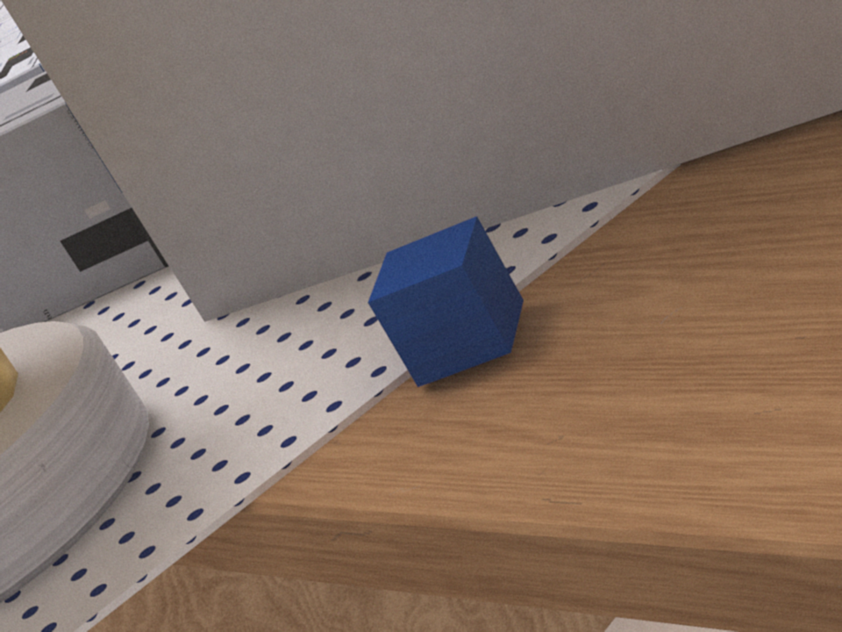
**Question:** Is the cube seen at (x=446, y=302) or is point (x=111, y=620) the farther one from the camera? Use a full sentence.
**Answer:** Given the cube seen at (x=446, y=302) and point (x=111, y=620), the farther one from the lens is point (x=111, y=620).

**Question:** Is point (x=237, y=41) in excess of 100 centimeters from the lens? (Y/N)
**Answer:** N

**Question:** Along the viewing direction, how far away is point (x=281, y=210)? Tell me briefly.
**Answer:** The camera sees point (x=281, y=210) at a depth of 63.2 centimeters.

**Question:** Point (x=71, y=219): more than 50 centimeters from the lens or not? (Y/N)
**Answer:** Y

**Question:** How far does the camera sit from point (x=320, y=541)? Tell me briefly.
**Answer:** Along the camera's viewing axis, point (x=320, y=541) is 52.1 centimeters out.

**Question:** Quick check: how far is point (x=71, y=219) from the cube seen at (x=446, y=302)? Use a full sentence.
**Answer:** Between point (x=71, y=219) and the cube seen at (x=446, y=302), the distance is 24.7 centimeters.

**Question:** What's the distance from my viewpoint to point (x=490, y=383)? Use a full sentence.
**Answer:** The estimated depth of point (x=490, y=383) from the camera is 52.6 centimeters.

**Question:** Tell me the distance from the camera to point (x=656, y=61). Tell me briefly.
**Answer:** The depth at point (x=656, y=61) is 56.6 centimeters.

